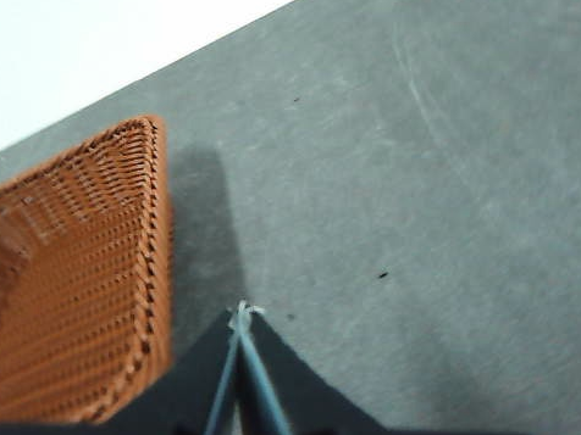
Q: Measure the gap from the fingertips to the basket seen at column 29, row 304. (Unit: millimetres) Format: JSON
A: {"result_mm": 303}
